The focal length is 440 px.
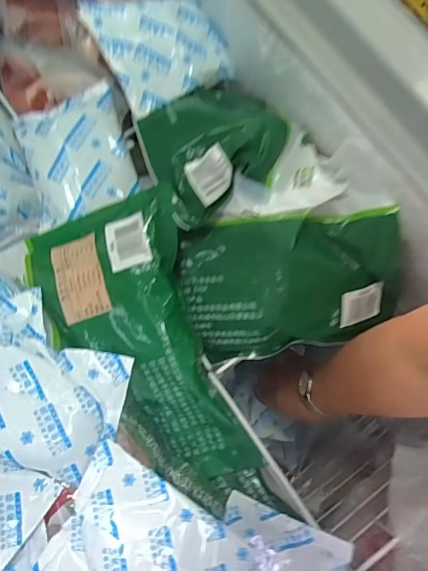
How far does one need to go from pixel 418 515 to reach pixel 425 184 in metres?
0.270

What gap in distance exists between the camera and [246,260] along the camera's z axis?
374 mm

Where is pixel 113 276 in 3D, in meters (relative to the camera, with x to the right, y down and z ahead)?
(-0.083, -0.008, 0.365)

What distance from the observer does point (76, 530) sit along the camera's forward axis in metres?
0.316

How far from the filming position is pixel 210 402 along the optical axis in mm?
385

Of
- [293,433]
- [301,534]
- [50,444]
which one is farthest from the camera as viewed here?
[293,433]

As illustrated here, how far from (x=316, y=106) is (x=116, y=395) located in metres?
0.298

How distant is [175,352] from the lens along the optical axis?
0.366 m

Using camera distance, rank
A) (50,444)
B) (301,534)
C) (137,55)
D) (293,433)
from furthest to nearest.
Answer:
(293,433) > (137,55) > (301,534) > (50,444)

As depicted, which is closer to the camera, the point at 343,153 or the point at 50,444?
the point at 50,444

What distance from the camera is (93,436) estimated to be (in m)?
0.347

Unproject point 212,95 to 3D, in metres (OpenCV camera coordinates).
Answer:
(-0.002, -0.196, 0.455)

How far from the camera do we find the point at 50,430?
33.0 cm

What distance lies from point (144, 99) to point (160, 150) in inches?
2.56

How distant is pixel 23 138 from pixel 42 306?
6.61 inches

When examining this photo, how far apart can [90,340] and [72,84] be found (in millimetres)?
261

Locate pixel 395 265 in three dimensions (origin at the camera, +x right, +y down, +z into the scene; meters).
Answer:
(0.158, -0.017, 0.383)

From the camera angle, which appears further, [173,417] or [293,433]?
[293,433]

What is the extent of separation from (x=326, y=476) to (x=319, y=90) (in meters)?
0.509

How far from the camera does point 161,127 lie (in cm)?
40.0

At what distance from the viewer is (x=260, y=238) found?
1.245 ft

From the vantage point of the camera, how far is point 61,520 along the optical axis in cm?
33.8

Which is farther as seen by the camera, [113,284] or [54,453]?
[113,284]
